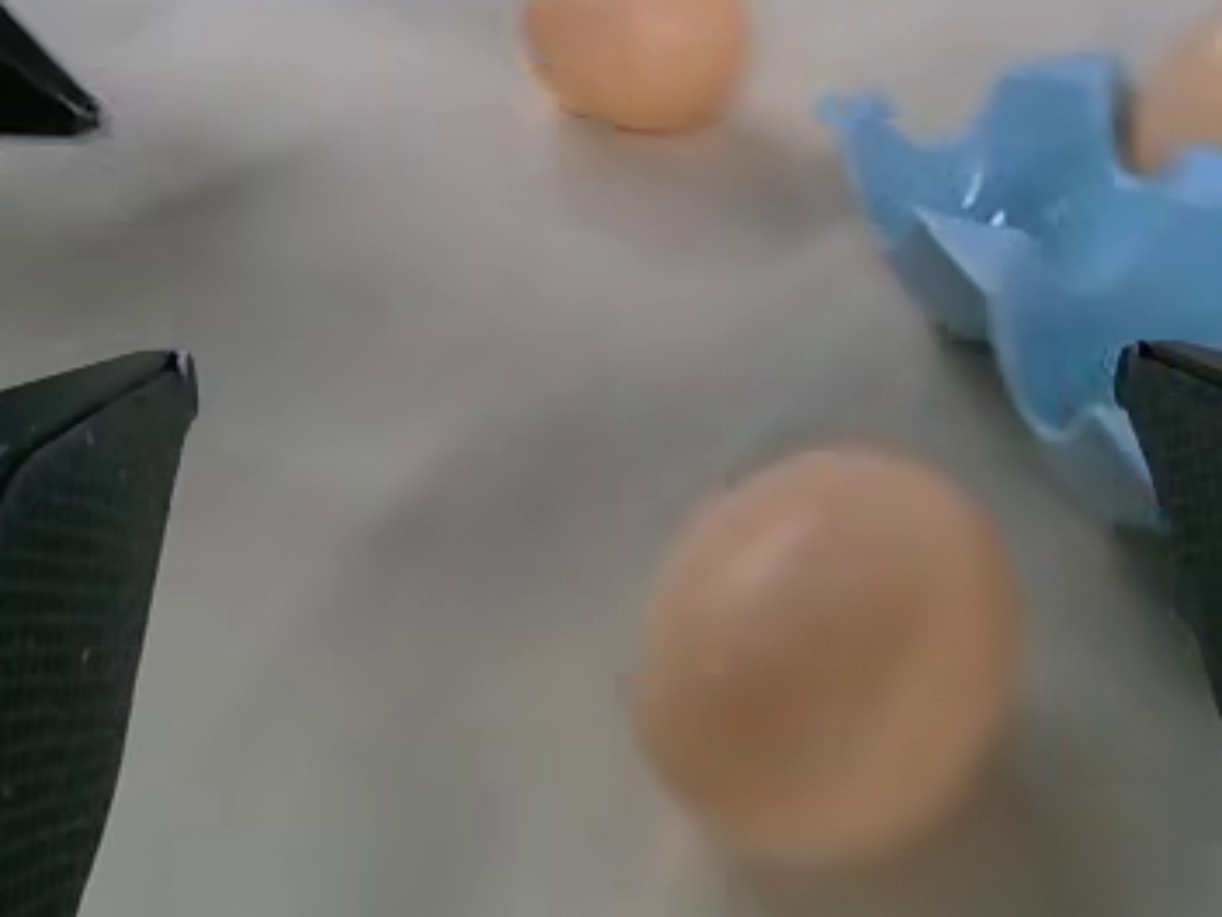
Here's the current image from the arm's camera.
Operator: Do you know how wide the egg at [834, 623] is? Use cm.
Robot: Approx. 4.1 centimetres
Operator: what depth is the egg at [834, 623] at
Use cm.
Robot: Approx. 14.0 centimetres
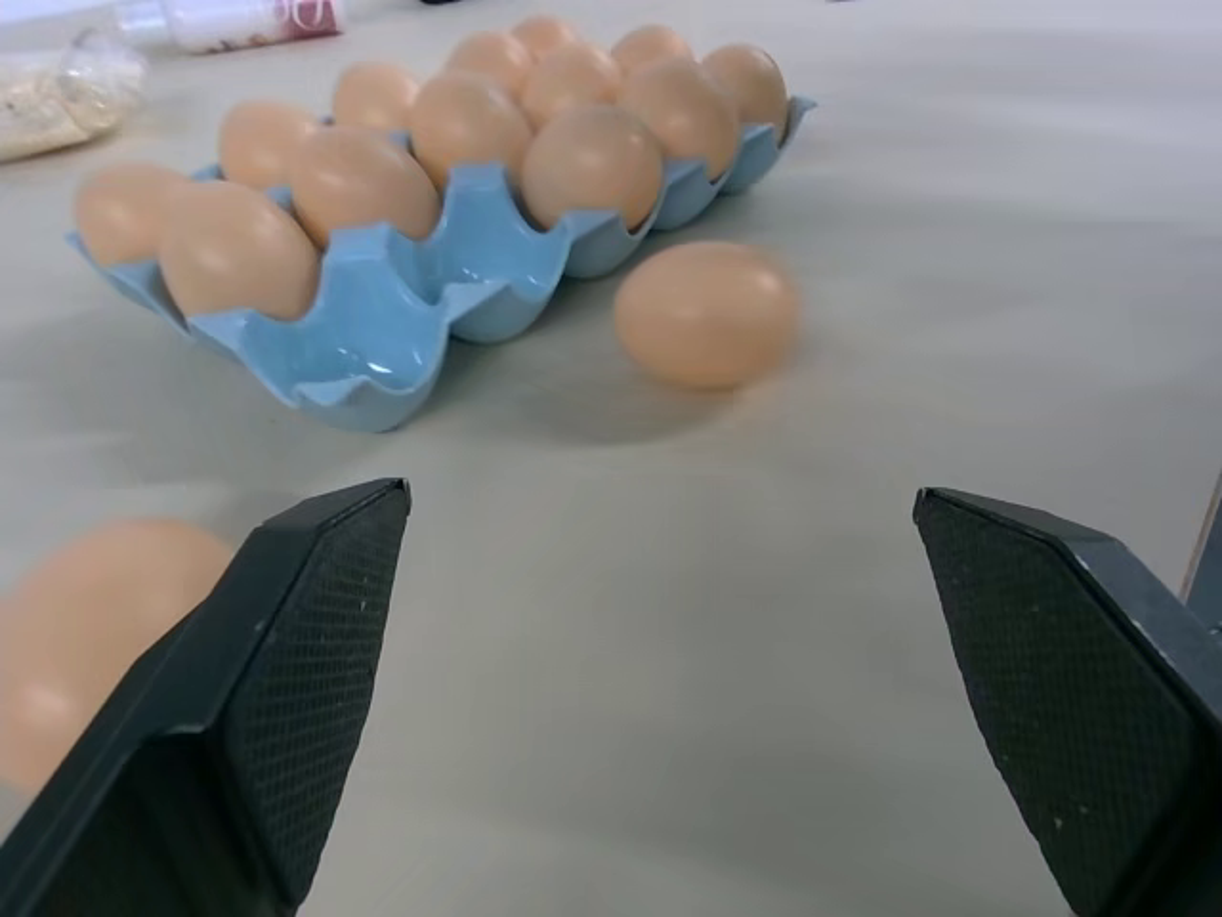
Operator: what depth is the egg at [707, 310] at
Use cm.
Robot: Approx. 18.9 centimetres
